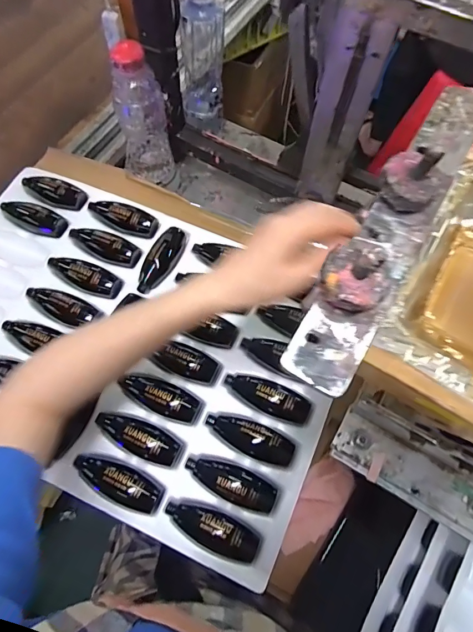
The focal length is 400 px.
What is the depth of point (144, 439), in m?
0.435
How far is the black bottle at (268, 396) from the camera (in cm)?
46.3
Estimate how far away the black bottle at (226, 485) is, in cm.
43.3
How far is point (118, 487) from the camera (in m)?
0.422
